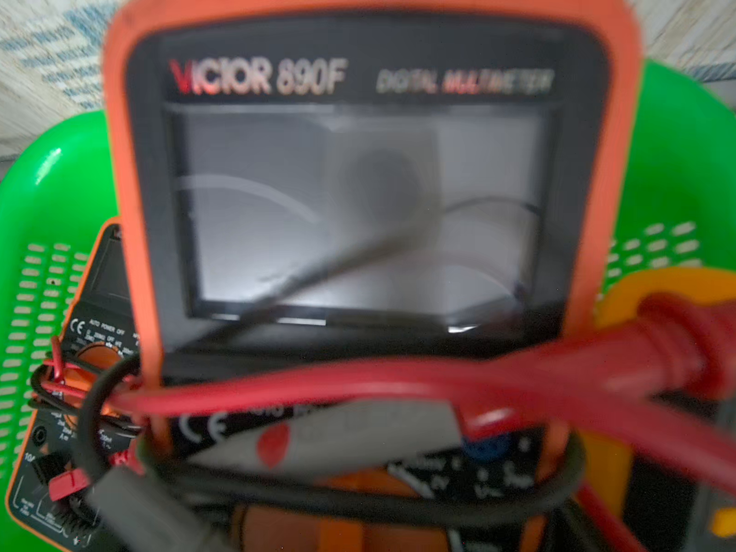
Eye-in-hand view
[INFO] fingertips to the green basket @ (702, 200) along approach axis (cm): 5.8
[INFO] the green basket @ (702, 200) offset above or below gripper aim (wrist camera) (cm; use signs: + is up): 5.8
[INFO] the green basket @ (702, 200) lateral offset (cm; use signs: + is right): 13.6
